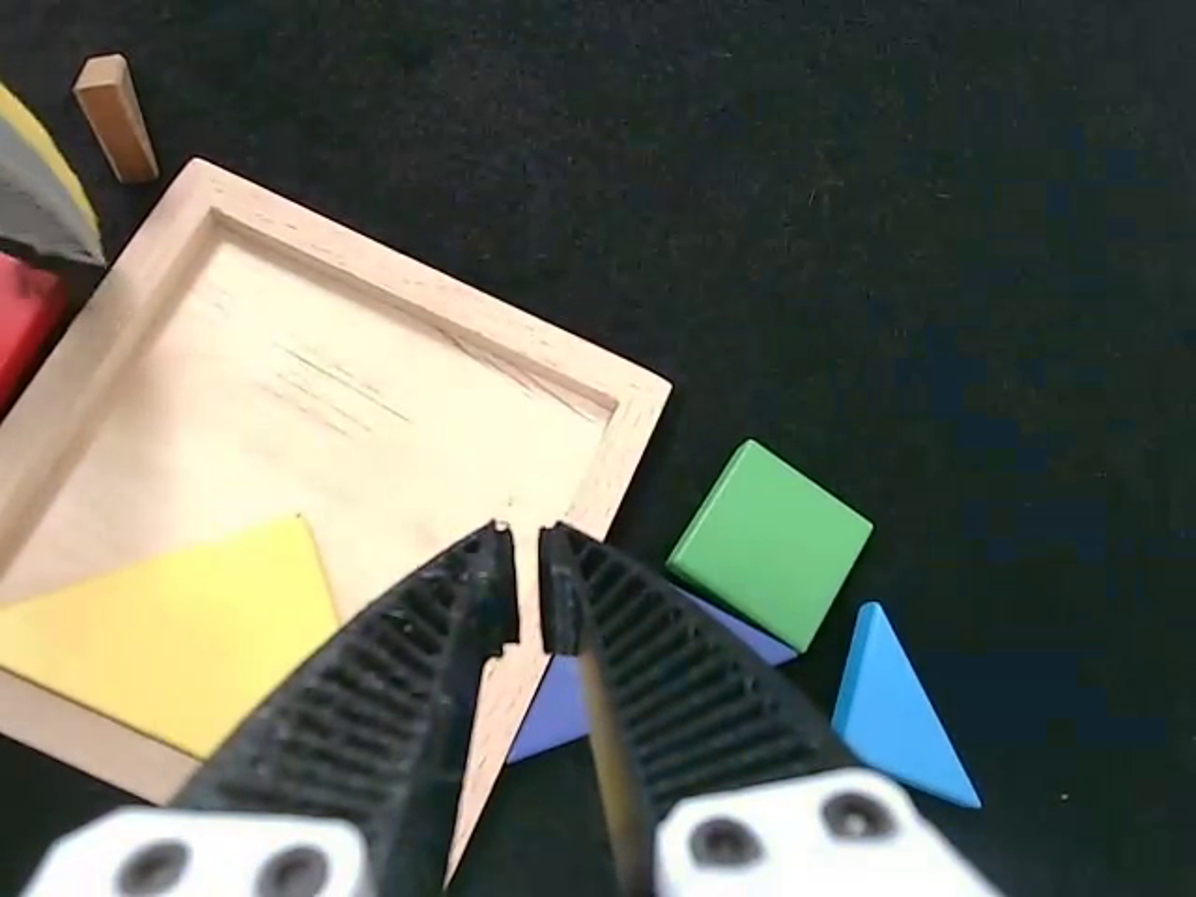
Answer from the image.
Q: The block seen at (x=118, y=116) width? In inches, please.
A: 0.4 inches
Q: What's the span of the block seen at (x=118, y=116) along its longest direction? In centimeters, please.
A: 2.9 centimeters
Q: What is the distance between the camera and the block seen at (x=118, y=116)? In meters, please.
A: 0.177 meters
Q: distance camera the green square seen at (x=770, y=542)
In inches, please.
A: 7.5 inches
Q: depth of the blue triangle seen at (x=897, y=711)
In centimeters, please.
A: 18.6 centimeters
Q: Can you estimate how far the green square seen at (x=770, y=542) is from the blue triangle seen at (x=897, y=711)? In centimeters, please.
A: 4.5 centimeters
